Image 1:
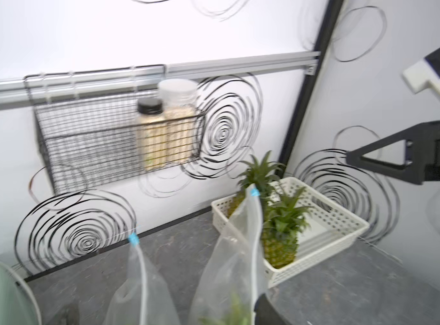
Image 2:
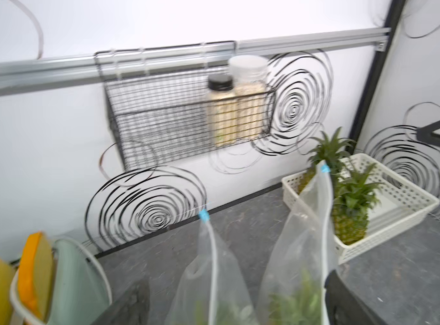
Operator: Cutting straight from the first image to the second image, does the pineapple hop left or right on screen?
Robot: right
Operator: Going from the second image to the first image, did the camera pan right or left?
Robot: right
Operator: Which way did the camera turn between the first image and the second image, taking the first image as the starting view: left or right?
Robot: left
